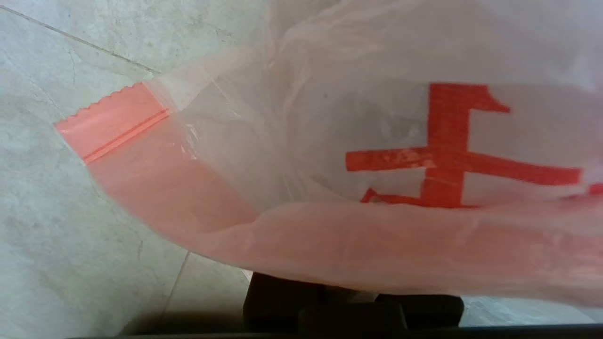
**Is pixel (264, 41) less than 70 cm out from the lens? Write 1 for yes and 0 for no.**
1

**How much distance separates the camera from pixel (46, 221)? In cm, please.**
The depth is 43.7 cm.

**Quick one: depth of pixel (158, 54)? In cm, please.**
30.9 cm.

**Estimate the real-world distance between pixel (169, 28) and pixel (50, 100). In cm, please.**
Roughly 16.4 cm.

**Is the gap between the camera and pixel (72, 90) smaller than 70 cm? Write 1 for yes and 0 for no.**
1

**What's the camera depth reading for pixel (24, 141)? In cm, please.**
36.2 cm, roughly.

**Any idea how far pixel (264, 41) is from pixel (72, 90)? In cm, please.**
Close to 21.7 cm.

**Pixel (169, 28) — depth? In cm, please.**
29.6 cm.

